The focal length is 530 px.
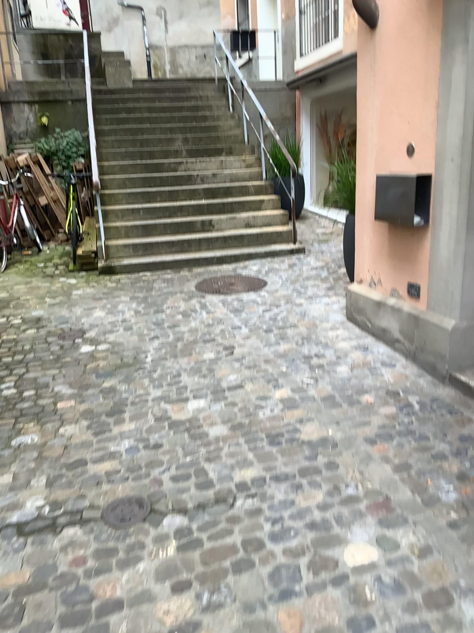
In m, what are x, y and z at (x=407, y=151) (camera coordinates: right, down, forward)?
(1.00, -0.93, 3.07)

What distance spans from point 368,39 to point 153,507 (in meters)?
3.03

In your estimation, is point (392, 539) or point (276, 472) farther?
point (276, 472)

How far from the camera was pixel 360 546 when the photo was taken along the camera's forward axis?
1.90 metres

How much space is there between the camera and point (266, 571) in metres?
1.81

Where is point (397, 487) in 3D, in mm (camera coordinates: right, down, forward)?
(673, 739, 2189)

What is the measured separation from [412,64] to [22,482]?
9.75 feet

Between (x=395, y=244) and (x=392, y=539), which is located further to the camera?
(x=395, y=244)

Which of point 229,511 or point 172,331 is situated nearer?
point 229,511

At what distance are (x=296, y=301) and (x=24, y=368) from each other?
223cm

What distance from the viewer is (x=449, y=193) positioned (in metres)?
2.81

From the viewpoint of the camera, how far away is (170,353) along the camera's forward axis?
3.60 m

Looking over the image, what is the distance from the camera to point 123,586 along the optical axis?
178 cm

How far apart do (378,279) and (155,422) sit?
1807 mm

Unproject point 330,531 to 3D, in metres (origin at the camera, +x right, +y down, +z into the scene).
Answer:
(0.36, 0.84, 1.98)

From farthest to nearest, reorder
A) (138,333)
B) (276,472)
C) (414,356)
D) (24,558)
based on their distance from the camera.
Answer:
(138,333) > (414,356) > (276,472) > (24,558)

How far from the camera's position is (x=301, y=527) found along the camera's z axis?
201cm

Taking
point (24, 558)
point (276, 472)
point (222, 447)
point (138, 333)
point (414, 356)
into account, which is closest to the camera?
point (24, 558)

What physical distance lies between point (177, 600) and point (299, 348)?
207cm

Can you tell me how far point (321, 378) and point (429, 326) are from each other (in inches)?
27.4

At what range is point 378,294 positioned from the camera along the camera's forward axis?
11.7 feet

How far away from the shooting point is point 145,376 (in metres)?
3.29

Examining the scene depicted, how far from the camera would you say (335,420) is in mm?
2699
